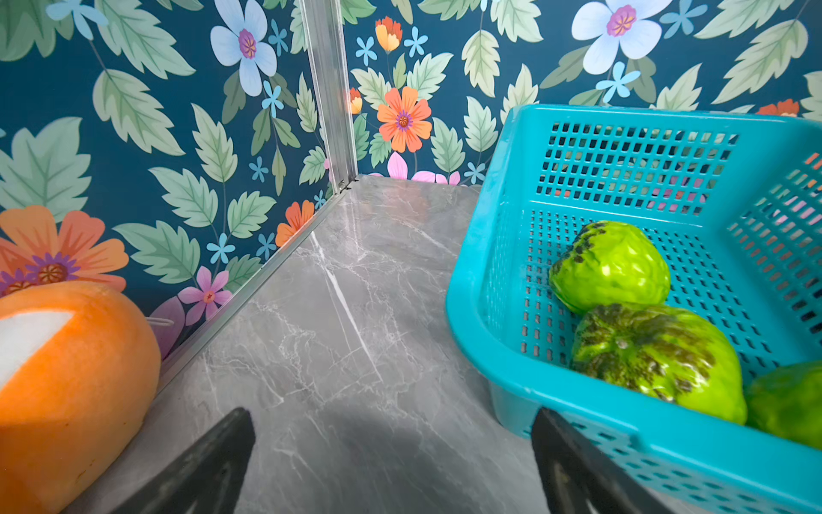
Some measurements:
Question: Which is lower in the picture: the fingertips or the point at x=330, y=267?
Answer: In the picture, the fingertips appear lower than the point at x=330, y=267.

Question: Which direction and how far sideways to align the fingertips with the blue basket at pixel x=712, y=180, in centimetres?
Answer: Roughly 33.3 cm right for the blue basket at pixel x=712, y=180.

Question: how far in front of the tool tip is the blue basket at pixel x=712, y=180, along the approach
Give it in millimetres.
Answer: Looks like 242 mm.

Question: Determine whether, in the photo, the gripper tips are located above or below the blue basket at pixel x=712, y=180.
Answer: The gripper tips appear below the blue basket at pixel x=712, y=180 in the photo.

